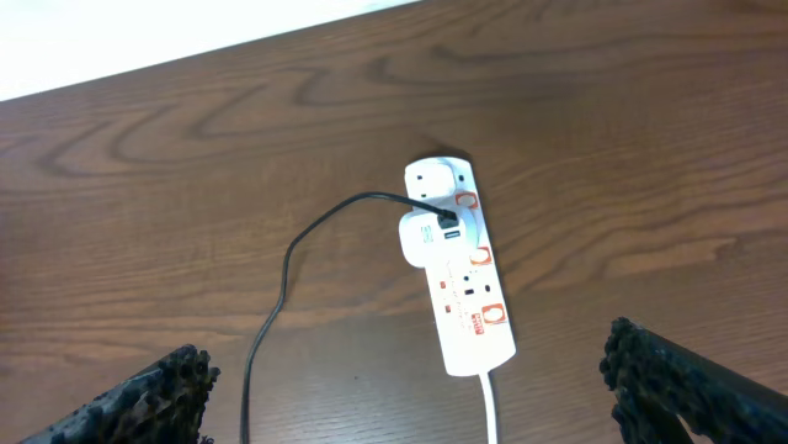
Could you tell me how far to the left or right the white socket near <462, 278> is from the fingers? 66 mm right
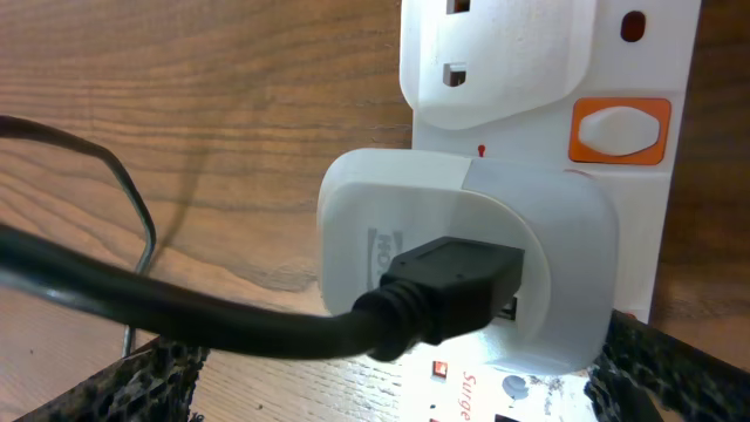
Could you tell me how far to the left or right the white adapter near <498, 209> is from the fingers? 24 mm right
